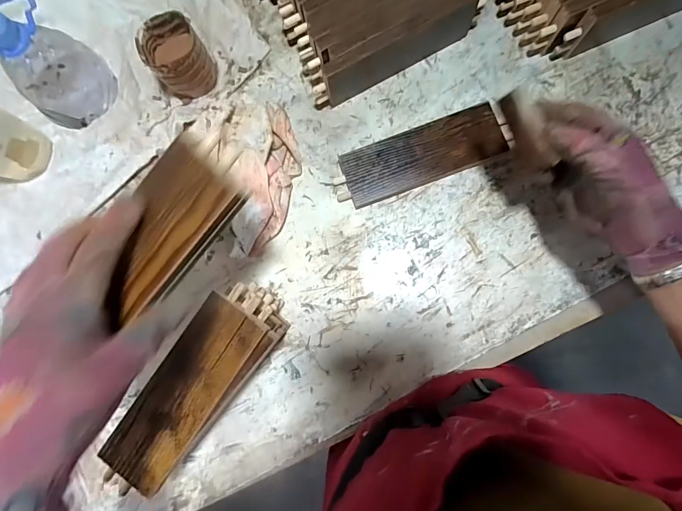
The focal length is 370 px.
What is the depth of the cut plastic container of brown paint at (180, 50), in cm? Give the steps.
Opposite edges: (150, 17), (202, 96)
Physical span ≈ 10.9 cm
Apparent span = √((202 - 150)² + (96 - 17)²) = 95 px
Depth = focal length × physical span / apparent span = 370 × 10.9 / 95 = 42.5 cm
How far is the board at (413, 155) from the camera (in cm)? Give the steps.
Opposite edges: (346, 183), (500, 126)
Physical span ≈ 18.9 cm
Apparent span = √((500 - 346)² + (183 - 126)²) = 164 px
Depth = focal length × physical span / apparent span = 370 × 18.9 / 164 = 42.6 cm
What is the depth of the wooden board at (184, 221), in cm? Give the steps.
Opposite edges: (232, 180), (109, 330)
Physical span ≈ 12.6 cm
Apparent span = √((232 - 109)² + (330 - 180)²) = 194 px
Depth = focal length × physical span / apparent span = 370 × 12.6 / 194 = 24.0 cm
